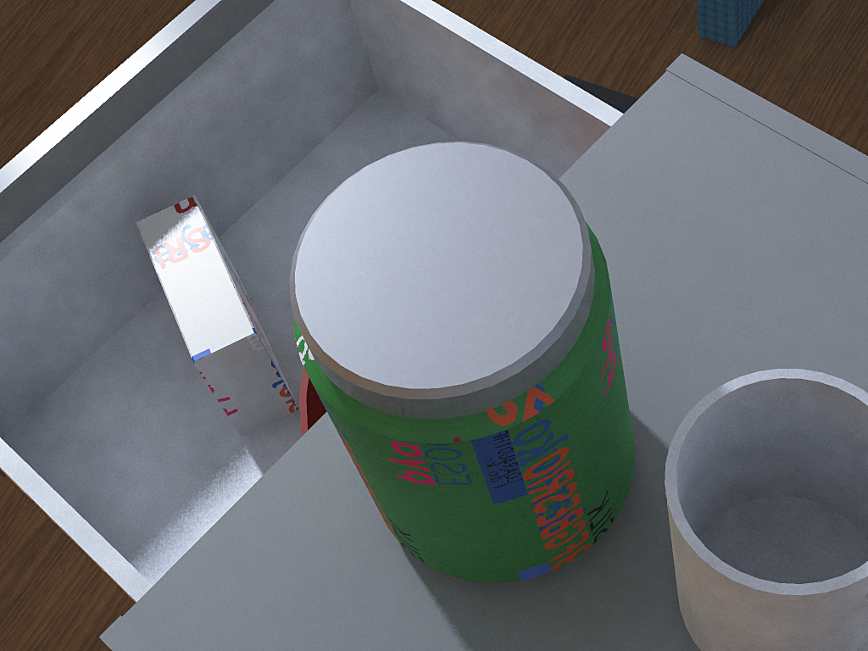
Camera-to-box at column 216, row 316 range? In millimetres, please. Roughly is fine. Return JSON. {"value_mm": 620}
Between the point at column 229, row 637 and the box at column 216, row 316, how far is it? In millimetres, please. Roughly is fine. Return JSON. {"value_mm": 172}
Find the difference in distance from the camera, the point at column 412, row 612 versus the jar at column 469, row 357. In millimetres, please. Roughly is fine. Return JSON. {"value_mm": 103}
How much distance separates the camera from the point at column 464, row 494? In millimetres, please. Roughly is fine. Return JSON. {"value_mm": 415}
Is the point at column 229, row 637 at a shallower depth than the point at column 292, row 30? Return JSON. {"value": true}
